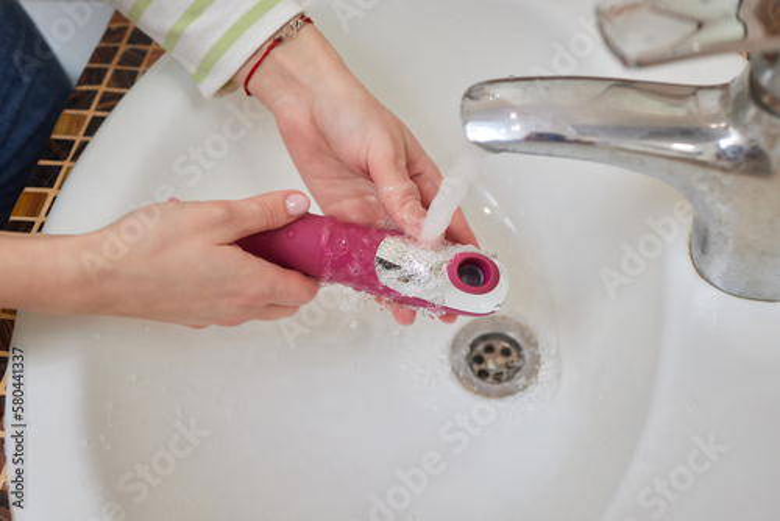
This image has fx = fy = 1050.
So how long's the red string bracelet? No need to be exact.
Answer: Approx. 60 mm.
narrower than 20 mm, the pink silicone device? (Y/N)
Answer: N.
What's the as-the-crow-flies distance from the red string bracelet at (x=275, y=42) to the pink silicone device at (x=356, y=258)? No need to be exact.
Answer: Approx. 156 mm.
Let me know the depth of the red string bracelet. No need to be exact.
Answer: Approx. 652 mm.
